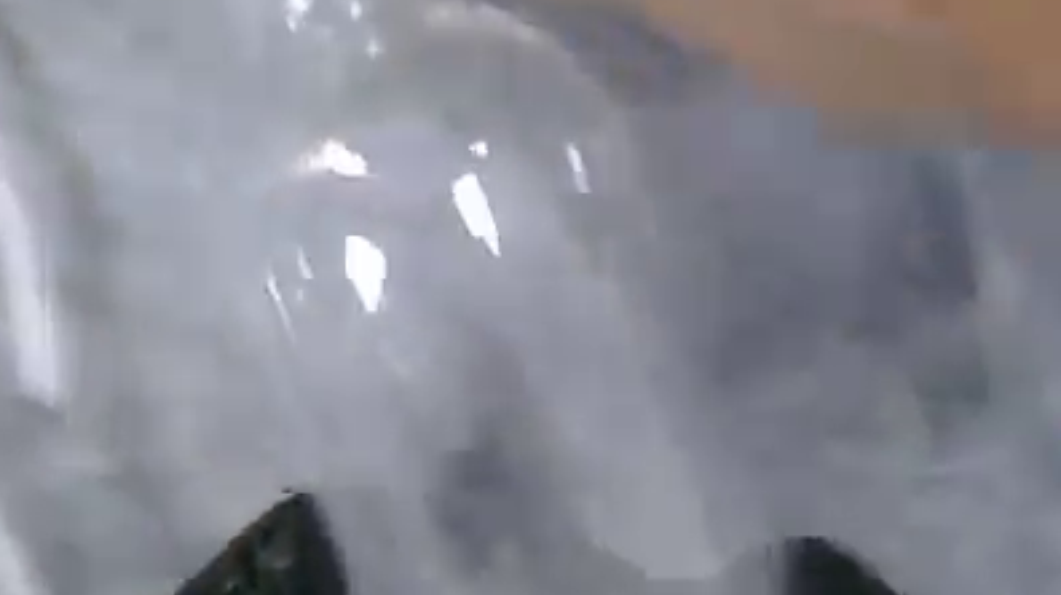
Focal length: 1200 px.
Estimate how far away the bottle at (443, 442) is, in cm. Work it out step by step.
Actual span: about 4.4 cm
Opposite edges: (308, 486), (671, 370)
Apparent span = sqrt((671 - 308)^2 + (486 - 370)^2) = 381 px
Distance = focal length * actual span / apparent span = 1200 * 4.4 / 381 = 13.9 cm
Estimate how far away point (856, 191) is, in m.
0.14
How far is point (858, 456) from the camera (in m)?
0.15
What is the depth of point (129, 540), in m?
0.14
